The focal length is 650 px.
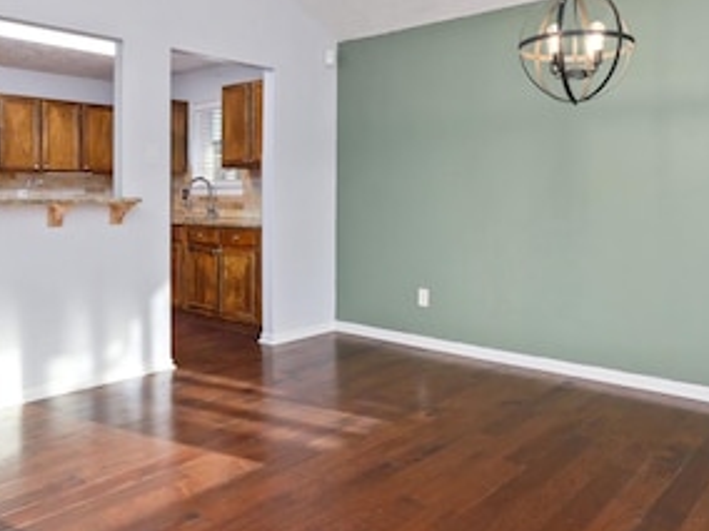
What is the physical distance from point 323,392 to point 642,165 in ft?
7.66

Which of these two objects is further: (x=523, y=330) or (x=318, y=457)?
(x=523, y=330)

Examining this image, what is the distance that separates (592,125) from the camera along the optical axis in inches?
153

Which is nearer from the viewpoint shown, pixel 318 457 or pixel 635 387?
pixel 318 457

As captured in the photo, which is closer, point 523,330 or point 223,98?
point 523,330

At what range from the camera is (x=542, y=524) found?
2.37 metres

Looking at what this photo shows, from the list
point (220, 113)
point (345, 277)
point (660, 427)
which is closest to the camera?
point (660, 427)

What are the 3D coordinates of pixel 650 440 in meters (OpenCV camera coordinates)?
(1.43, 0.82, 3.07)

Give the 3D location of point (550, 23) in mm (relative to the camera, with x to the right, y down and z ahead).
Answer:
(835, -1029, 2559)

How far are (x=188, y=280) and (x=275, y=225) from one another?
1751 mm

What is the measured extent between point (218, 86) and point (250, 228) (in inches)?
74.7

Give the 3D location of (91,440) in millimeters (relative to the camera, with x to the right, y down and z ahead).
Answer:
(-1214, 796, 3316)

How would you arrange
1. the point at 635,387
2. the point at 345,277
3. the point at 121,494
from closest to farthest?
the point at 121,494 < the point at 635,387 < the point at 345,277

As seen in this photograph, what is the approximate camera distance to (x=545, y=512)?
96.8 inches

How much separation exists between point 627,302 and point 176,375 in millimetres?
2888

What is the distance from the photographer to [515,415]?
3.48 meters

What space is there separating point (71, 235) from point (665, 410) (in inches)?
140

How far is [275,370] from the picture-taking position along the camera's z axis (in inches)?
175

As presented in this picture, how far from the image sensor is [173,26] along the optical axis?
4219 millimetres

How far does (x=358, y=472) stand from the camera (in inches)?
112

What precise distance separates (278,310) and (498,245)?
1.81 meters

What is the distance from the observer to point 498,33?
4304mm

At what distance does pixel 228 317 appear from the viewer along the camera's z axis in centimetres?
610
